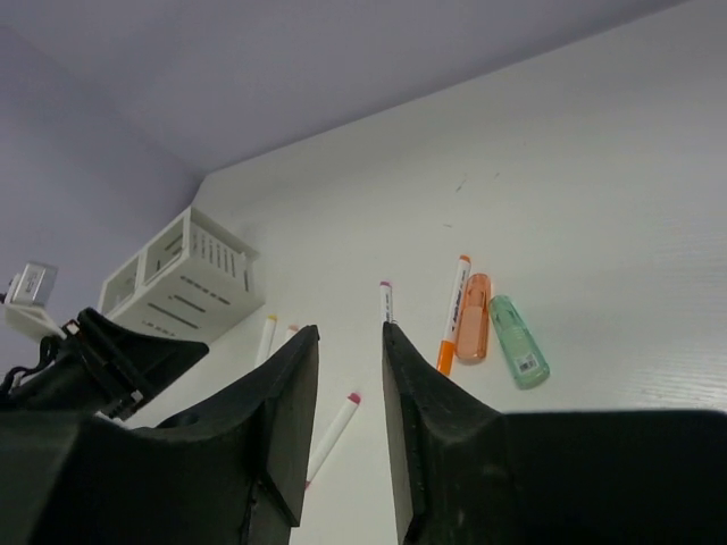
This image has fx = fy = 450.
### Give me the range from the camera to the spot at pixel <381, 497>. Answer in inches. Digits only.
15

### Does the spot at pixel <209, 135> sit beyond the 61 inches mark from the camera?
no

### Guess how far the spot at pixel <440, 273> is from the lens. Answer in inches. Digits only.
18

